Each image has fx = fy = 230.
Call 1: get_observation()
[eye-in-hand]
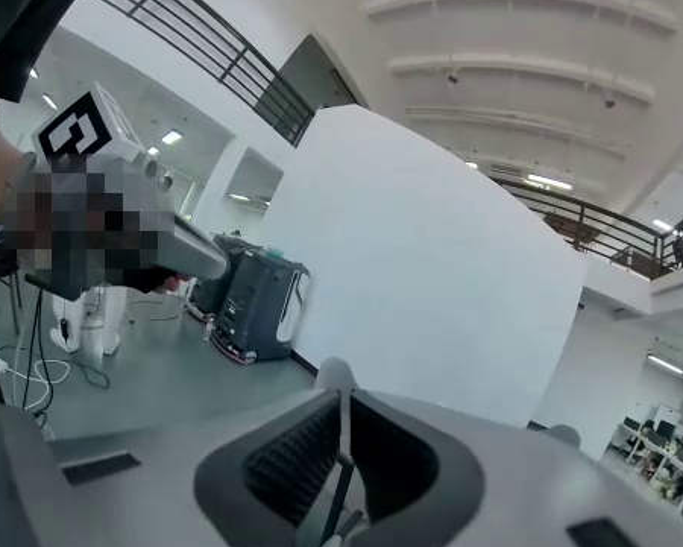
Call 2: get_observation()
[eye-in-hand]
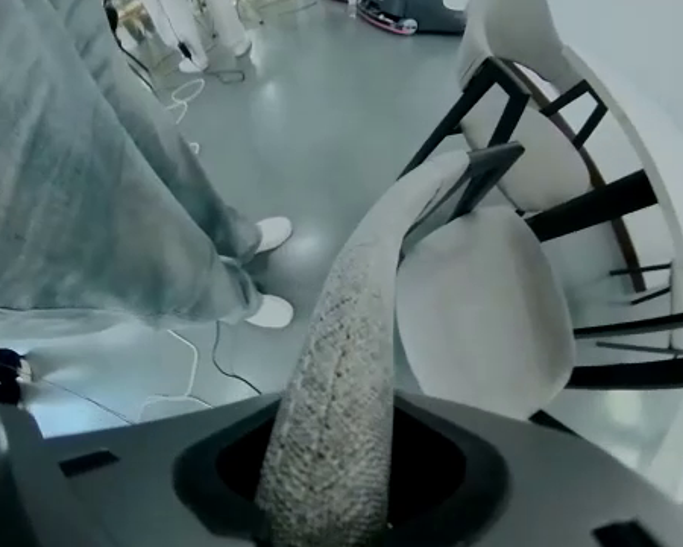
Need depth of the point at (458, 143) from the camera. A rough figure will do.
95 cm.

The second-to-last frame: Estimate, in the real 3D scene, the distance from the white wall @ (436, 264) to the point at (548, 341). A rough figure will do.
115 cm.

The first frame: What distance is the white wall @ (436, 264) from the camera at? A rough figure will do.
196 cm.

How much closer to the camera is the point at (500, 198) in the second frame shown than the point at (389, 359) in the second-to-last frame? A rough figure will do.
103 cm.

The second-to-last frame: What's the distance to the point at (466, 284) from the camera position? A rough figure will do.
179 cm.

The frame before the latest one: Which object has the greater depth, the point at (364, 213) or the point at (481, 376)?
The point at (364, 213).

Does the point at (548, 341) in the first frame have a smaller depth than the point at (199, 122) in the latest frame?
No.

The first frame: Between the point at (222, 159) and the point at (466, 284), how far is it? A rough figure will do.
333 cm.

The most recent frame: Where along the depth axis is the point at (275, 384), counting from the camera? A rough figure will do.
71 cm.

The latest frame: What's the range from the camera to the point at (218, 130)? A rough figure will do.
94 cm.

